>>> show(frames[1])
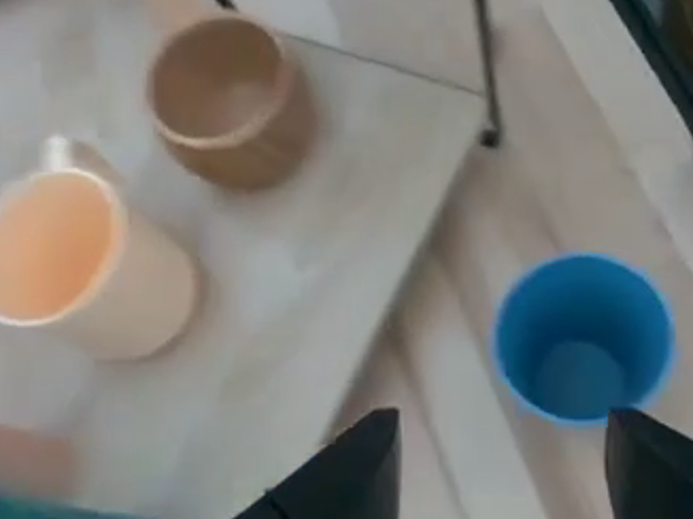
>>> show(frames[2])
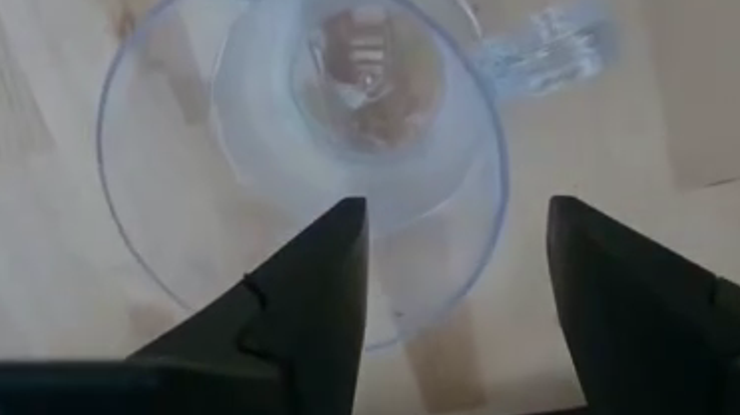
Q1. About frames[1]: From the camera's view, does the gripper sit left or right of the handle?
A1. right

